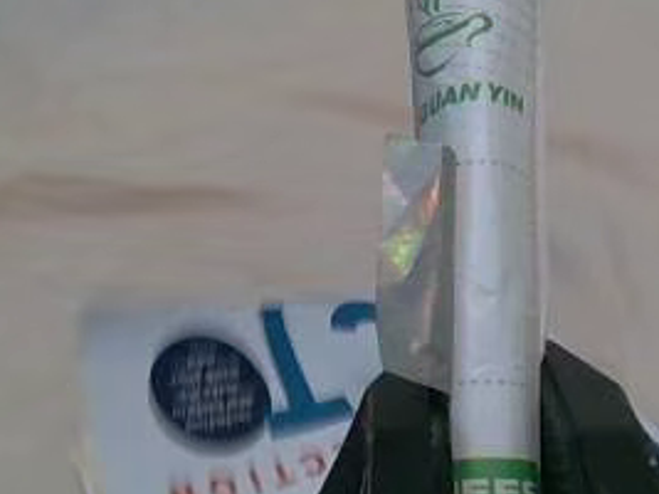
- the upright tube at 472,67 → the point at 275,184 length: 32.6 cm
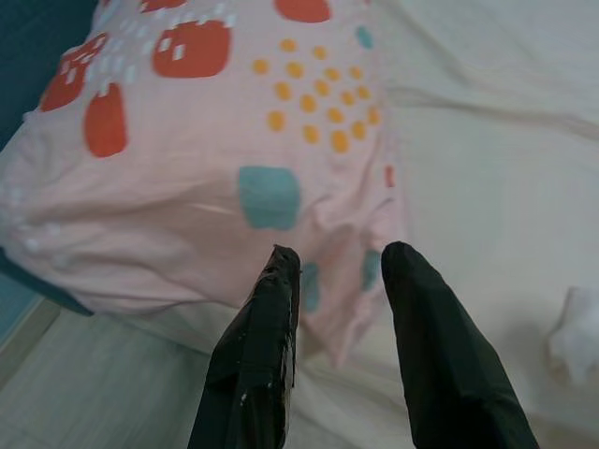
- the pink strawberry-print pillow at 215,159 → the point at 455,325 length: 23.2 cm
